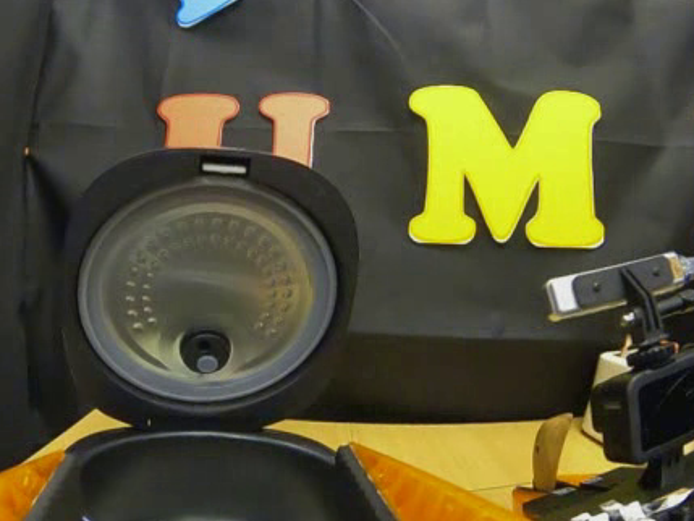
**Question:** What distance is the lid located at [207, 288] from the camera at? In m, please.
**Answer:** 0.393 meters

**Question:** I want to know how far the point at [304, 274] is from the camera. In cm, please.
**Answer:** 39.3 centimeters

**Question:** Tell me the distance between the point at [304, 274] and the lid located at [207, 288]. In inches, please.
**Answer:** 3.1 inches

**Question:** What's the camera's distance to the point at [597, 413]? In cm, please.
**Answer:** 27.4 centimeters

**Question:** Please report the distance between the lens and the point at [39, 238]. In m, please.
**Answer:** 0.896 meters

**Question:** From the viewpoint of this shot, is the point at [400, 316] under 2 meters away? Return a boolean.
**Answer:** True

